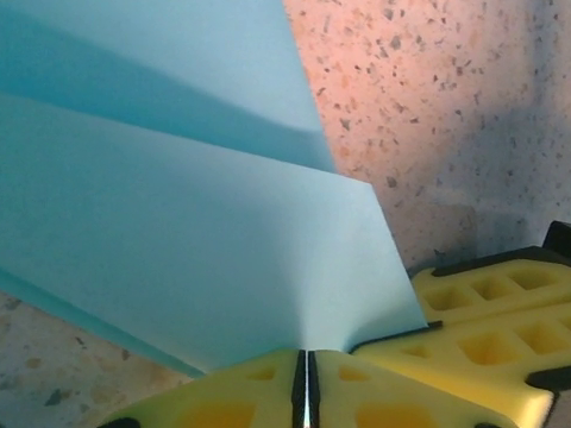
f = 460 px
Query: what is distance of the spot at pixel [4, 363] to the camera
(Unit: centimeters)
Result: About 7.3 centimeters
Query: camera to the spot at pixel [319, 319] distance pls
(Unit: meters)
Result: About 0.095 meters
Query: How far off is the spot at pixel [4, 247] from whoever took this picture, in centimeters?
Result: About 6.7 centimeters
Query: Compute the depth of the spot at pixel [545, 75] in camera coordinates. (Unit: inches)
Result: About 6.4 inches
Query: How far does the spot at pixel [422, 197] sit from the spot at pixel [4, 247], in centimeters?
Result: About 10.2 centimeters
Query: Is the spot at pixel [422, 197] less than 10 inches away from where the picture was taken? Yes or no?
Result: Yes
